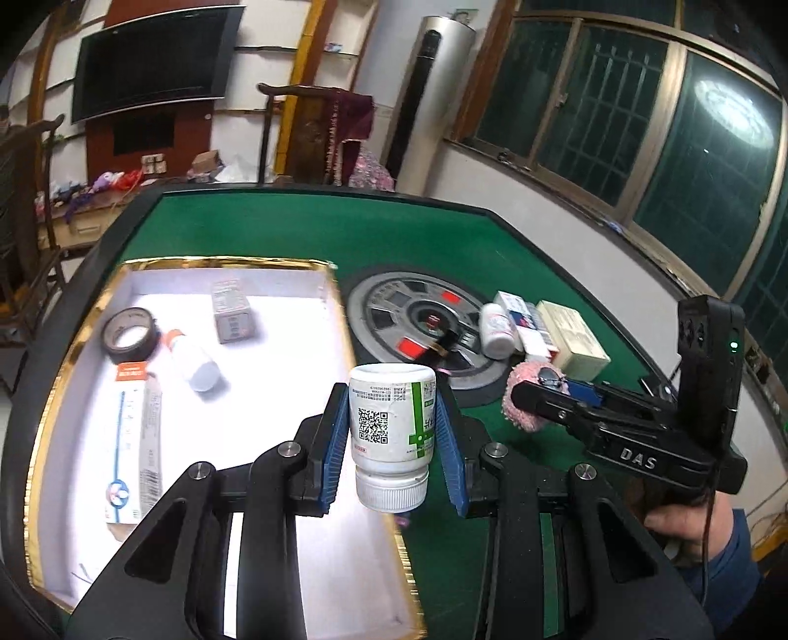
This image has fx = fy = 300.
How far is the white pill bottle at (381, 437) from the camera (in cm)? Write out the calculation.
Real size ≈ 2.9 cm
Edge pixels: (351, 437), (434, 437)
Apparent size = 434 - 351 = 83 px
Distance from the camera = focal length × real size / apparent size = 300 × 2.9 / 83 = 10.5 cm
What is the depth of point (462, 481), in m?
0.07
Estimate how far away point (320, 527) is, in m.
0.15
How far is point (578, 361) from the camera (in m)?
0.30
